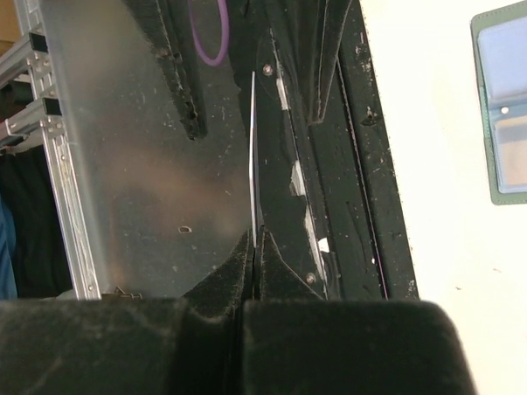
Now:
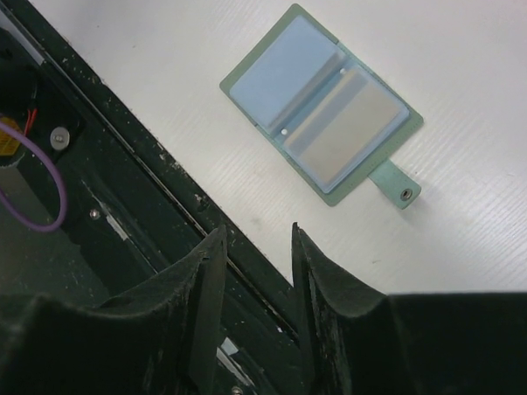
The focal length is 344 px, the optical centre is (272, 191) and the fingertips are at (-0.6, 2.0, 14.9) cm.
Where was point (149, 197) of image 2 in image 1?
[323, 83]
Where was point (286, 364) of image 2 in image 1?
[360, 284]
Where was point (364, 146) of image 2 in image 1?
out of view
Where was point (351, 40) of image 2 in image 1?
out of view
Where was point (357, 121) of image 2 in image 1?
out of view
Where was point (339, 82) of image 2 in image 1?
out of view
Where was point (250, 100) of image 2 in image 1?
[494, 57]
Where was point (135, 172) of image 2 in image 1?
[323, 50]
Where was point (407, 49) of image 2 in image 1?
out of view
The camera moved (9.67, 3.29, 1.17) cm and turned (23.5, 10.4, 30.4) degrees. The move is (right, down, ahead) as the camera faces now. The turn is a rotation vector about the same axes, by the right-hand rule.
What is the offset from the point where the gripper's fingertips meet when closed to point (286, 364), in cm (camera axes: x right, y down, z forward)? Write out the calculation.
Same point in image 1: (360, 284)
Lens distortion: small
With the camera's turn undone = (360, 284) rotated by (-23.5, -10.4, -30.4) degrees = (387, 394)
Disparity in x = 387 - 286 = 101 px
Pixels from centre = 387 - 272 = 115 px
Depth = (focal length × move right - pixels from centre × move ahead) / disparity = (344 × 9.67 - 115 × 1.17) / 101 = (3326.48 - 134.55) / 101 = 3191.93 / 101 = 31.6 cm
Right of the camera ≈ 1.3 cm
Down from the camera ≈ 16.0 cm
From the fingertips = (right, down, depth) - fingertips = (1.3, 16.0, 31.6) - (-0.6, 2.0, 14.9) = (1.9, 14.0, 16.7) cm
Between the fingers? no
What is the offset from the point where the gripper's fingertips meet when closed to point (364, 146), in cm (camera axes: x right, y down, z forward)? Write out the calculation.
Same point in image 1: out of view, so can't triangulate
Depth ≈ 28.3 cm
Right of the camera = (x - centre x) × depth / focal length = (364 - 272) × 28.3 / 344 = 7.6 cm
Down from the camera = (y - centre y) × depth / focal length = (146 - 191) × 28.3 / 344 = -3.7 cm
From the fingertips = (right, down, depth) - fingertips = (7.6, -3.7, 28.3) - (-0.6, 2.0, 14.9) = (8.2, -5.7, 13.4) cm
Between the fingers? no
